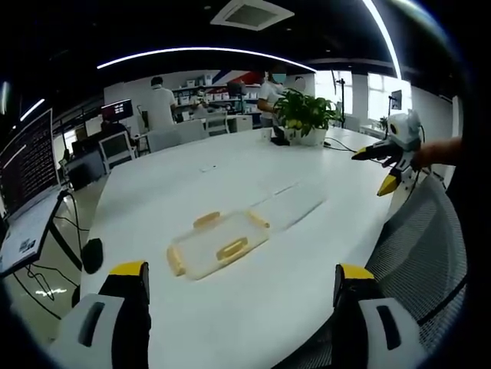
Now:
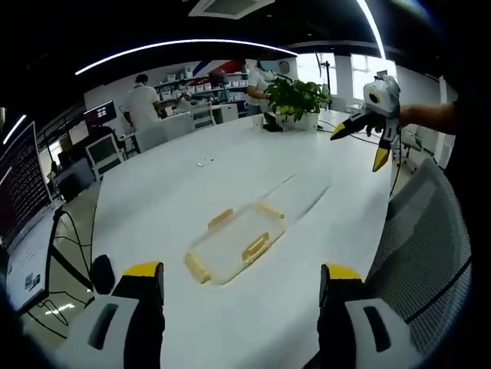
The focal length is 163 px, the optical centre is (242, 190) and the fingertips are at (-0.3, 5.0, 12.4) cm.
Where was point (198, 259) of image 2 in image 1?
[178, 253]
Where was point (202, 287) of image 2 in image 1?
[176, 279]
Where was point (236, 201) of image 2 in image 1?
[228, 205]
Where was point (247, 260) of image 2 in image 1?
[223, 261]
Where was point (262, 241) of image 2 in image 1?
[240, 244]
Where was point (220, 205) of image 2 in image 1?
[211, 208]
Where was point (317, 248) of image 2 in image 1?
[299, 259]
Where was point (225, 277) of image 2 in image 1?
[200, 274]
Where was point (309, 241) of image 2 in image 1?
[291, 251]
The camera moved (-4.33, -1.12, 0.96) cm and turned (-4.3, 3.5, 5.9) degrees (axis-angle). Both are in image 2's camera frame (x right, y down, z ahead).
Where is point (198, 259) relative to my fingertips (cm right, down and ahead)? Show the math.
In image 1: (178, 253)
Lens distortion: too large to triangulate
Estimated depth ≈ 26.5 cm
Right of the camera ≈ -7.9 cm
Down from the camera ≈ 12.3 cm
From the fingertips = (right, down, depth) − fingertips = (-7.9, 12.3, 26.5) − (-0.3, 5.0, 12.4) = (-7.6, 7.3, 14.1) cm
Between the fingers? no
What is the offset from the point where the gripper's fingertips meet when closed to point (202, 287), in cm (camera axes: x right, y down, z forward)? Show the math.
In image 1: (176, 279)
Lens distortion: too large to triangulate
Estimated depth ≈ 21.9 cm
Right of the camera ≈ -6.4 cm
Down from the camera ≈ 15.3 cm
From the fingertips = (right, down, depth) − fingertips = (-6.4, 15.3, 21.9) − (-0.3, 5.0, 12.4) = (-6.1, 10.3, 9.5) cm
Between the fingers? no
